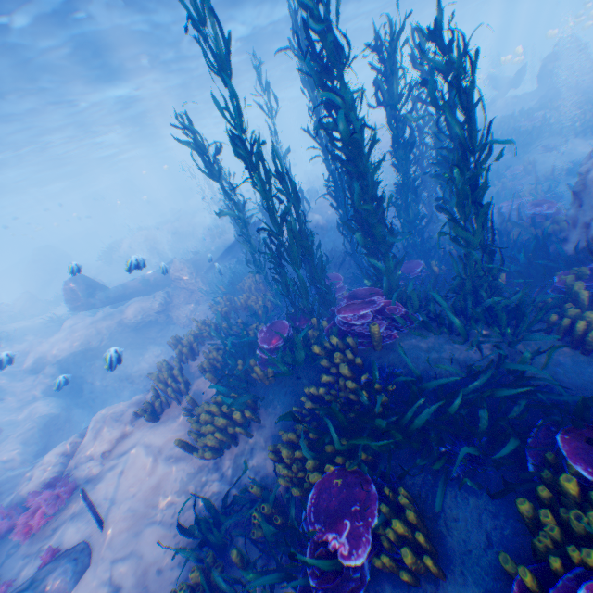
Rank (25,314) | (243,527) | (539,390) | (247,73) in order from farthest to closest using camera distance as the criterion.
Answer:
(247,73) → (25,314) → (243,527) → (539,390)

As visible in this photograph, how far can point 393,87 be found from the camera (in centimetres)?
724

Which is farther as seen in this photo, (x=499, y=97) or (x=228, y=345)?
(x=499, y=97)

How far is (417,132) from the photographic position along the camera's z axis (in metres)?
9.76

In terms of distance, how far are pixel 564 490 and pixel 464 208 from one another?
4096mm

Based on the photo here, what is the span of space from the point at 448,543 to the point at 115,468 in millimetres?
7338

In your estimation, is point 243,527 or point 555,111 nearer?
point 243,527

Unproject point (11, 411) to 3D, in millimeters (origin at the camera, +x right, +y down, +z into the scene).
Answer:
(-13859, 5611, 14422)

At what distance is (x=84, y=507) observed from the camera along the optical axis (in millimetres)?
6629

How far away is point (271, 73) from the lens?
32.0 meters

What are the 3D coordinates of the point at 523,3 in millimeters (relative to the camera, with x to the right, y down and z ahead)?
(42171, -54368, 54969)

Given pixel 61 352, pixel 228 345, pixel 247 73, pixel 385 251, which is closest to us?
pixel 385 251

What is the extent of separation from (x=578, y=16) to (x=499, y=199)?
27834mm

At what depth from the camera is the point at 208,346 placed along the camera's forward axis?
9148 millimetres

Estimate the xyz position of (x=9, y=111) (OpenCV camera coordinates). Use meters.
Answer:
(-16.68, -10.75, 17.25)

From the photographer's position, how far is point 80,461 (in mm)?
7781

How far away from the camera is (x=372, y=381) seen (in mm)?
5336

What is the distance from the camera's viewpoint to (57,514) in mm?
6844

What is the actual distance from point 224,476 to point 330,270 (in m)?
6.65

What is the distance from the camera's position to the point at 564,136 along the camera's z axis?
14898 millimetres

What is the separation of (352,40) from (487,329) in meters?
38.9

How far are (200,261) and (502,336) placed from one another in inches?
676
